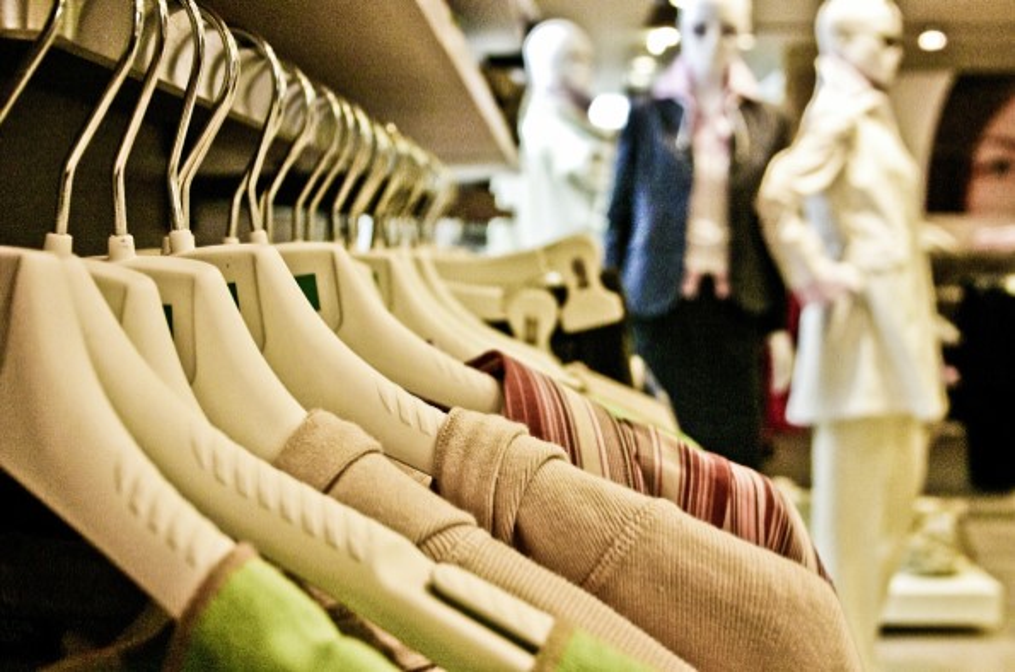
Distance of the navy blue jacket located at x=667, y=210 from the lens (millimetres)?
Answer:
3497
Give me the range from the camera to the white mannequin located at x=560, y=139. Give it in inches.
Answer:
156.2
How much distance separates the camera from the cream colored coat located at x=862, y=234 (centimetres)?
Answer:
361.1
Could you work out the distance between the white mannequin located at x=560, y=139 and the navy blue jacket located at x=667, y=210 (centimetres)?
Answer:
55.5
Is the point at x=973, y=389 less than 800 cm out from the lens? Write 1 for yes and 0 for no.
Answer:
1
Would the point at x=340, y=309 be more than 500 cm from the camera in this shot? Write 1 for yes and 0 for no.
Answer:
0
